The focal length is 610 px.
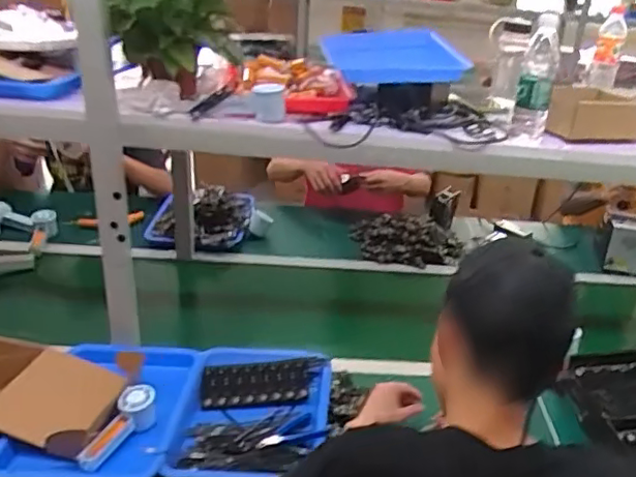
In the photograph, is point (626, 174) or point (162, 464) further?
point (626, 174)

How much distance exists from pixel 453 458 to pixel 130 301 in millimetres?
836

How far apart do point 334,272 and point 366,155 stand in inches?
27.17

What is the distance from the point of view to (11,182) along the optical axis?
234.5cm

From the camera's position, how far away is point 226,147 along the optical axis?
1111 mm

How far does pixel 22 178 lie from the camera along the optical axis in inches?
90.87

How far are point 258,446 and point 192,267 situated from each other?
812 mm

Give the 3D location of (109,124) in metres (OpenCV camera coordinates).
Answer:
(-0.385, -0.213, 1.190)

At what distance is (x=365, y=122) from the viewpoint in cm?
116.4

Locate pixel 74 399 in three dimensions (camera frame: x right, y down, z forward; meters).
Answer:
(-0.450, 0.301, 1.211)

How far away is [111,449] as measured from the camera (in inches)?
41.98

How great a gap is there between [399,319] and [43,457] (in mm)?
807

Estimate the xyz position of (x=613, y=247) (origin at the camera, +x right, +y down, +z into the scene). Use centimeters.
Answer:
(84.9, 2.7, 166.8)

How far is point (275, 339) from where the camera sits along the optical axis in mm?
1505

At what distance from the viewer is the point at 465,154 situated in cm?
111.8

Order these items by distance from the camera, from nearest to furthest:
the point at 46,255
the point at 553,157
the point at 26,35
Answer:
the point at 553,157 < the point at 26,35 < the point at 46,255

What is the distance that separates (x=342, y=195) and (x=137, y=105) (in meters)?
0.923

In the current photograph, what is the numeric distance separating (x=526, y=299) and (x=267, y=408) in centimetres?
62.8

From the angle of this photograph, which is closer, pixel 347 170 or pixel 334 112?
pixel 334 112

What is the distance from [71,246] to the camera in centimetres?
181.2

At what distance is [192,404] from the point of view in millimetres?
1199

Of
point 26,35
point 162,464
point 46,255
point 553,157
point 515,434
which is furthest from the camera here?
point 46,255

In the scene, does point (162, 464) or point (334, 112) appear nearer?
point (162, 464)
